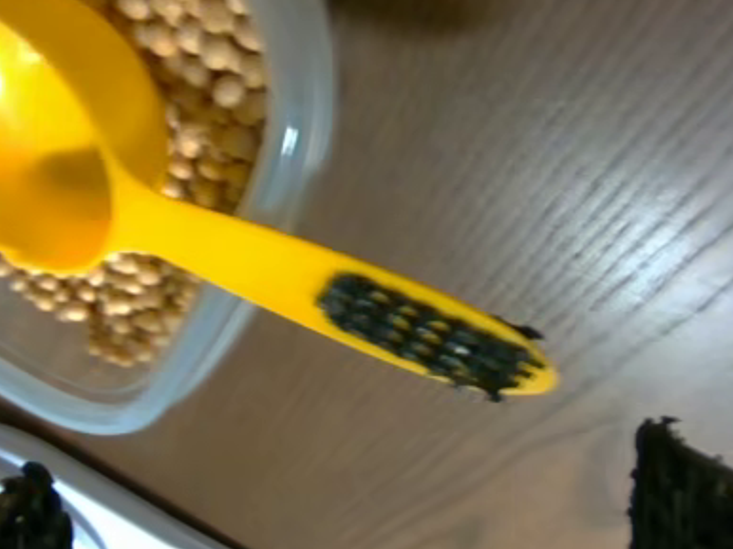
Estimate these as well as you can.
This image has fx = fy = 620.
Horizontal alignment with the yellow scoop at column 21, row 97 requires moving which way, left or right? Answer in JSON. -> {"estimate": "left"}
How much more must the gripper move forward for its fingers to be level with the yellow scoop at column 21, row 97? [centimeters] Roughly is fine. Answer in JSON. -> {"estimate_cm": 8}
